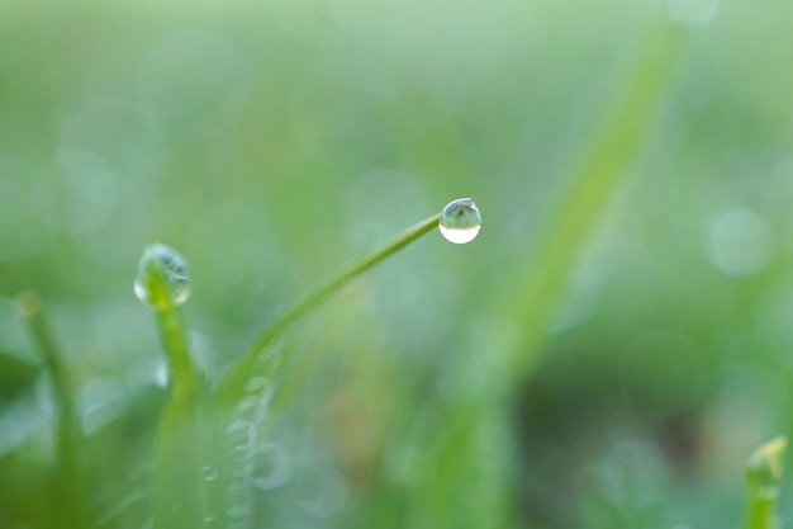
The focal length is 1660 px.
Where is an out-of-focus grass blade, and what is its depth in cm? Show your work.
Position in the image: (589, 193)
Edge pixels: (506, 365), (673, 26)
Apparent span = sqrt((673 - 506)**2 + (365 - 26)**2) = 378 px
Real span ~ 2.3 cm
Distance = focal length * real span / apparent span = 1660 * 2.3 / 378 = 10.1 cm
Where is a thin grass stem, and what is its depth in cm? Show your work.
Position in the image: (316, 302)
Edge pixels: (217, 393), (437, 213)
Apparent span = sqrt((437 - 217)**2 + (393 - 213)**2) = 284 px
Real span ~ 1.2 cm
Distance = focal length * real span / apparent span = 1660 * 1.2 / 284 = 7.0 cm
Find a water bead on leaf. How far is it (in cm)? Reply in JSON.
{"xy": [162, 278], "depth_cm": 6.9}
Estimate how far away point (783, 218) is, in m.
0.131
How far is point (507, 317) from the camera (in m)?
0.100
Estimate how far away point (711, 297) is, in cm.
12.2
